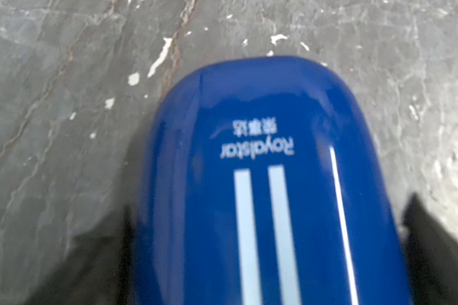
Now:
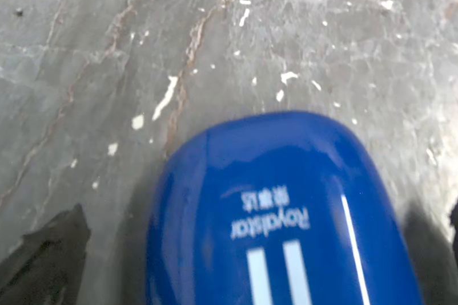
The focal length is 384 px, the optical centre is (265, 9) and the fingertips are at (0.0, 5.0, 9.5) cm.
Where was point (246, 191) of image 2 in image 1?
[237, 119]
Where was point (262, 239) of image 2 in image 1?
[249, 161]
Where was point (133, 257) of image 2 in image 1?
[129, 197]
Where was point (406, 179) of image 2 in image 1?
[389, 132]
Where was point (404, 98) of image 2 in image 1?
[388, 58]
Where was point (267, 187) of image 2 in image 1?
[257, 118]
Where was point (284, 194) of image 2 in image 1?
[273, 124]
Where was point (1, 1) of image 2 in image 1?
out of view
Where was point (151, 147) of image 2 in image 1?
[146, 101]
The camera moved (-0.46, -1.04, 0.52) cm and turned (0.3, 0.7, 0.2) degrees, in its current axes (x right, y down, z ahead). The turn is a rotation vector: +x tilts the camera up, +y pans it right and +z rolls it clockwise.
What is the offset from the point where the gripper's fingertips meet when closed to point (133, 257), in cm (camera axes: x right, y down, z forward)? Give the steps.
Same point in image 1: (129, 197)
Lens distortion: small
Corrected for the turn = (129, 197) rotated by (-0.3, -0.7, -0.2) degrees = (124, 201)
Parallax in y = 201 − 257 = -56 px
Pixels from centre = 201 − 9 = 192 px
Depth = (focal length × move down − pixels from centre × move ahead) / parallax = (384 × (-1.04) − 192 × 0.52) / (-56) = (-399.36 − 99.84) / (-56) = -499.2 / (-56) = 8.9 cm
Right of the camera ≈ -3.1 cm
Down from the camera ≈ 5.4 cm
Offset = (right, down, depth) − fingertips = (-3.1, 5.4, 8.9) − (0.0, 5.0, 9.5) = (-3.1, 0.4, -0.6) cm
Is that point where the fingertips would close? maybe
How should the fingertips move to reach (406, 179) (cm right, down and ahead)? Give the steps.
Same point in image 1: (389, 132)
Lens distortion: small
Corrected for the turn = (389, 132) rotated by (-0.3, -0.7, -0.2) degrees = (384, 133)
Parallax in y = 133 − 179 = -46 px
Pixels from centre = 133 − 9 = 124 px
Depth = (focal length × move down − pixels from centre × move ahead) / parallax = (384 × (-1.04) − 124 × 0.52) / (-46) = (-399.36 − 64.48) / (-46) = -463.84 / (-46) = 10.1 cm
Right of the camera ≈ 3.7 cm
Down from the camera ≈ 4.2 cm
Offset = (right, down, depth) − fingertips = (3.7, 4.2, 10.1) − (0.0, 5.0, 9.5) = (3.7, -0.8, 0.6) cm
Is that point where the fingertips would close? maybe
